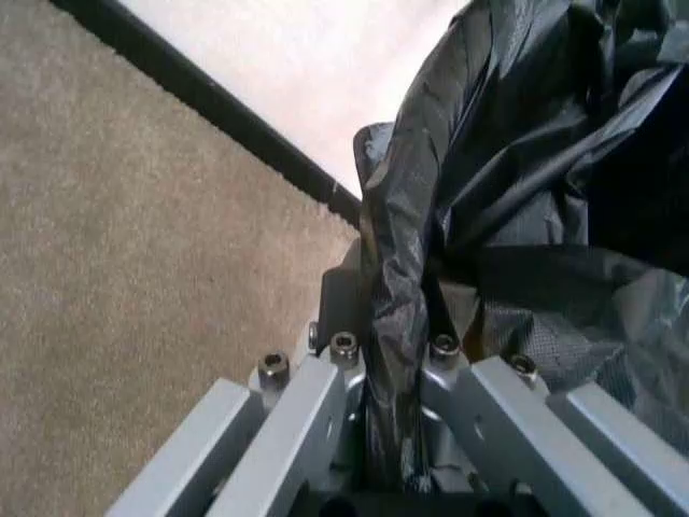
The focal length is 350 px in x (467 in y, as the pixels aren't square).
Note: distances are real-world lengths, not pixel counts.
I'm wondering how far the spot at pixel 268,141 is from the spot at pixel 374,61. Approx. 0.189 m.
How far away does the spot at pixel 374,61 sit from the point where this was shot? Approx. 0.458 m.
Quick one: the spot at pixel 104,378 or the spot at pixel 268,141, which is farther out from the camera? The spot at pixel 268,141.
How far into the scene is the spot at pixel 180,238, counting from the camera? Approx. 0.435 m.
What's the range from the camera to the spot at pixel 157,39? Approx. 0.427 m.
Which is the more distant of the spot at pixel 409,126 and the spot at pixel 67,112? The spot at pixel 67,112.
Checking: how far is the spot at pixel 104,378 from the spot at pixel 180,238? Approx. 0.147 m.
